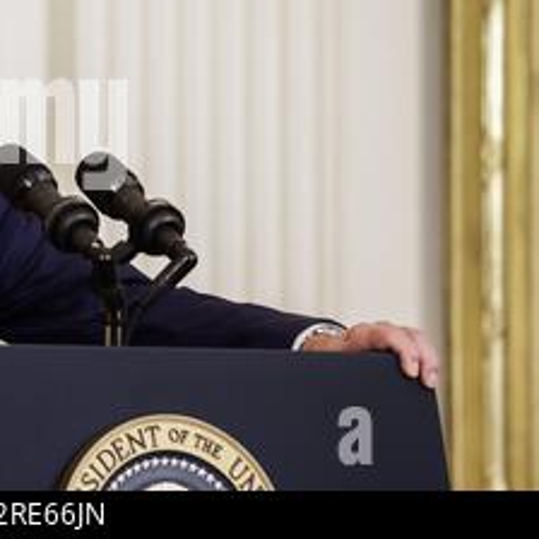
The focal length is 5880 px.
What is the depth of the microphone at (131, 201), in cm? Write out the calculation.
Edge pixels: (77, 166), (181, 251)
Actual span parallel to the image plane ≈ 11.0 cm
Span in pixels = √((181 − 77)² + (251 − 166)²) = 134 px
Depth = focal length × actual span / span in pixels = 5880 × 11.0 / 134 = 482.7 cm
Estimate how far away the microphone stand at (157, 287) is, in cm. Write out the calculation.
Edge pixels: (125, 240), (125, 344)
Actual span parallel to the image plane ≈ 8.4 cm
Span in pixels = 344 − 240 = 104 px
Depth = focal length × actual span / span in pixels = 5880 × 8.4 / 104 = 474.9 cm
